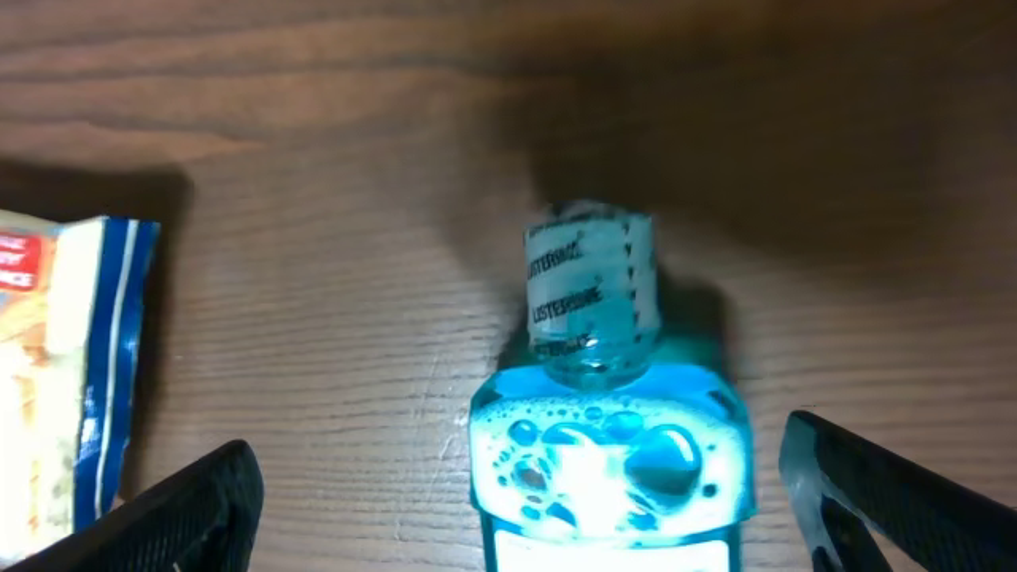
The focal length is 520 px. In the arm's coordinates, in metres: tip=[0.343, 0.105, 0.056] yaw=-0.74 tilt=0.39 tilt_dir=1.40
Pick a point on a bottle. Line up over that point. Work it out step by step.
Bottle: pixel (612, 434)
Going straight down, the gripper lands at: (526, 424)
Offset right in the picture ~ 0.019 m
Offset up in the picture ~ 0.000 m
Picture right, in the arm's axes = (cos(yaw), sin(yaw)) = (cos(-0.74), sin(-0.74)) = (0.738, -0.674)
Picture up, in the arm's axes = (-sin(yaw), cos(yaw)) = (0.674, 0.738)
Move = offset right * picture right + offset up * picture up = 0.019 * (0.738, -0.674) + 0.000 * (0.674, 0.738) = (0.014, -0.013) m
Target = tip + move = (0.343, 0.105) + (0.014, -0.013) = (0.357, 0.092) m
Length of the move = sqrt(0.014**2 + (-0.013)**2) = 0.019 m
Lined up before moving (within 0.02 m)? 0.019 < 0.02, so yes
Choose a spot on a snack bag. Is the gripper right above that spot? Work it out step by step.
Snack bag: pixel (72, 264)
Going straight down, the gripper lands at: (526, 424)
Offset right in the picture ~ -0.135 m
Offset up in the picture ~ 0.034 m
Picture right, in the arm's axes = (cos(yaw), sin(yaw)) = (cos(-0.74), sin(-0.74)) = (0.738, -0.674)
Picture up, in the arm's axes = (-sin(yaw), cos(yaw)) = (0.674, 0.738)
Move = offset right * picture right + offset up * picture up = -0.135 * (0.738, -0.674) + 0.034 * (0.674, 0.738) = (-0.077, 0.116) m
Target = tip + move = (0.343, 0.105) + (-0.077, 0.116) = (0.266, 0.221) m
Length of the move = sqrt((-0.077)**2 + 0.116**2) = 0.139 m
Lined up (within 0.02 m)? 0.139 >= 0.02, so no
